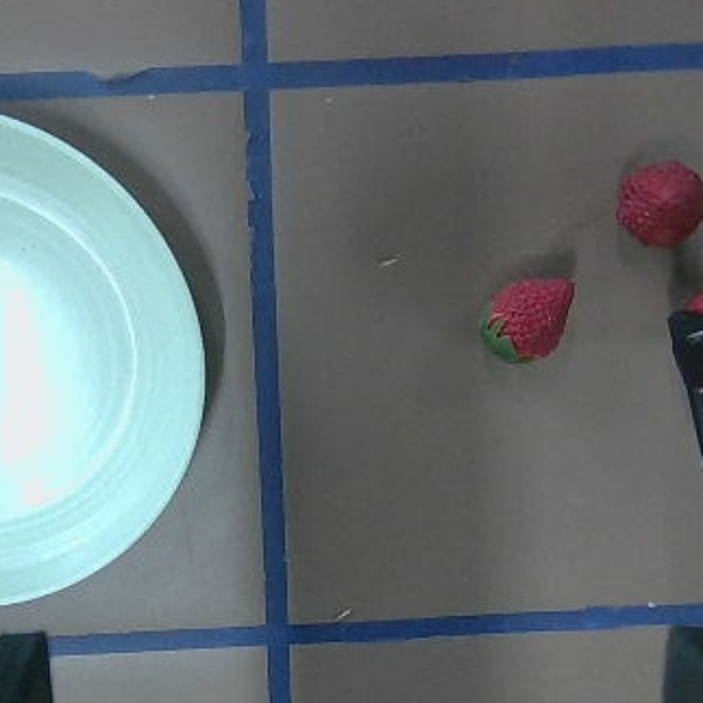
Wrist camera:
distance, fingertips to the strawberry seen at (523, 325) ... 25.8 centimeters.
